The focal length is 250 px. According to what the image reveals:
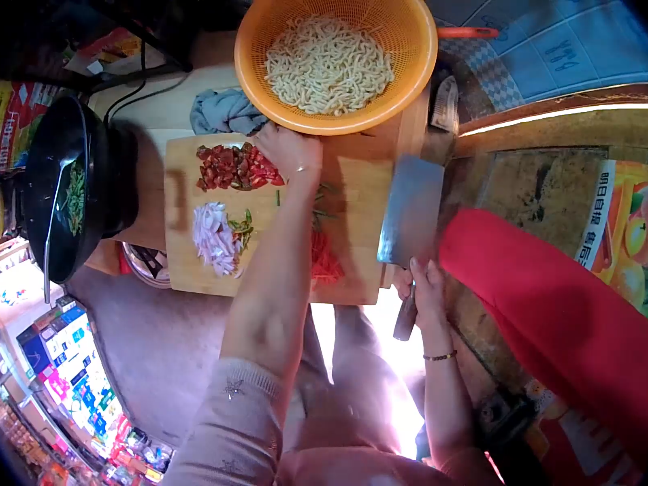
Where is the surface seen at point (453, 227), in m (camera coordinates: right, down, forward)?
(0.217, -0.028, 0.382)

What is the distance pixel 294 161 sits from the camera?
1.135 feet

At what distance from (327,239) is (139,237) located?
0.443m

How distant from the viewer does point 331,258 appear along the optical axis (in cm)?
44.6

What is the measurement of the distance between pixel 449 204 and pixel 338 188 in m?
0.413

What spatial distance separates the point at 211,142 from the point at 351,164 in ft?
0.860

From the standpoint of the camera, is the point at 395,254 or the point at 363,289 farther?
the point at 363,289

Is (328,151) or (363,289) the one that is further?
(363,289)

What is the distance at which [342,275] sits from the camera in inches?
17.96

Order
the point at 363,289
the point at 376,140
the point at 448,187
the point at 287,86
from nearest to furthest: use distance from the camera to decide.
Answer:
the point at 287,86 < the point at 376,140 < the point at 363,289 < the point at 448,187

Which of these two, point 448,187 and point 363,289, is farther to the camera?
point 448,187

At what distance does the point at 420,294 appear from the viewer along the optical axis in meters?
0.353

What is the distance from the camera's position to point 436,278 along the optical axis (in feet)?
1.194

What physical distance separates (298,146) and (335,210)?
0.451 feet

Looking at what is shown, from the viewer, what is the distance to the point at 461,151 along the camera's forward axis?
0.640 meters

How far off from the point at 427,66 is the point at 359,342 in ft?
2.024

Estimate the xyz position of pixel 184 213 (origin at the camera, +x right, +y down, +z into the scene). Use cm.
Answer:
(-27.5, -5.9, 43.5)

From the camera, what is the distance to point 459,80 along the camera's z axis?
459 millimetres

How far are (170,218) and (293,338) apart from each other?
1.227 ft

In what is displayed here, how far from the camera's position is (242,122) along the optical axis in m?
0.381

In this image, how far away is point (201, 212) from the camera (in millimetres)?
422

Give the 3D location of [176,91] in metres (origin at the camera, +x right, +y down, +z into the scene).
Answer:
(-0.330, -0.339, 0.407)

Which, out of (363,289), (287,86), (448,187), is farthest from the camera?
(448,187)
